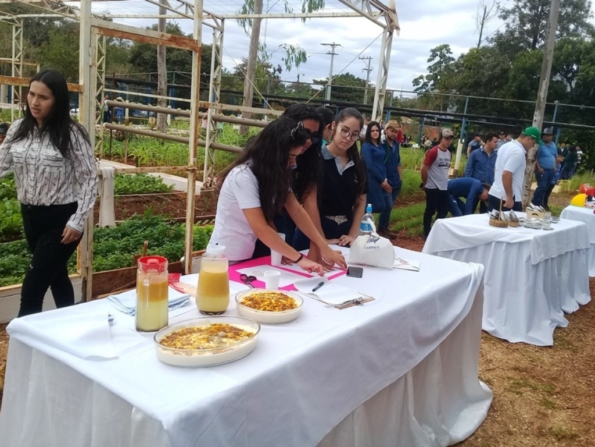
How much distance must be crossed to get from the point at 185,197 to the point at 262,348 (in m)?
5.86

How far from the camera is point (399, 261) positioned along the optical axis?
2.56m

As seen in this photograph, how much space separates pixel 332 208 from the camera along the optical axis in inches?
121

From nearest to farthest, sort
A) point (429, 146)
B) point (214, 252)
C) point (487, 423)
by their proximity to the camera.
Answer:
point (214, 252)
point (487, 423)
point (429, 146)

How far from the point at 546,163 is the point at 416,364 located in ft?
26.2

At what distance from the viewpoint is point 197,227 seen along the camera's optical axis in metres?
5.16

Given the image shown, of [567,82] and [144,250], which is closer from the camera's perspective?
[144,250]

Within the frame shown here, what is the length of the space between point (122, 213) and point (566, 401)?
479 cm

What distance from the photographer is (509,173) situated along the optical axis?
4.86 metres

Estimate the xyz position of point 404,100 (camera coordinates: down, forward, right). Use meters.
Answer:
(-6.42, 25.66, 5.63)

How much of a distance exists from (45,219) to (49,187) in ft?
0.56

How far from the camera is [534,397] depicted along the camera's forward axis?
9.94 feet

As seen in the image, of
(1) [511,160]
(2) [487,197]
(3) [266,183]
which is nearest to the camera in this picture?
(3) [266,183]

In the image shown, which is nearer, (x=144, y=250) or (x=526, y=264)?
(x=144, y=250)

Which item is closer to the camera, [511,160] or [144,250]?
[144,250]

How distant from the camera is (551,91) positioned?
2080 cm

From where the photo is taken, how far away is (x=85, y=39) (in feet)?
10.1

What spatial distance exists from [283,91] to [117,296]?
19.8 metres

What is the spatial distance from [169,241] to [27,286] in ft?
6.91

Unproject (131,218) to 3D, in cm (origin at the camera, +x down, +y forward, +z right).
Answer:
(-5, 530, -180)

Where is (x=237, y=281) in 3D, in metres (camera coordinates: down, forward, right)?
(0.24, 2.02, -0.25)

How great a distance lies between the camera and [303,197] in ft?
8.55

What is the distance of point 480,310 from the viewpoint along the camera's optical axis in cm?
261
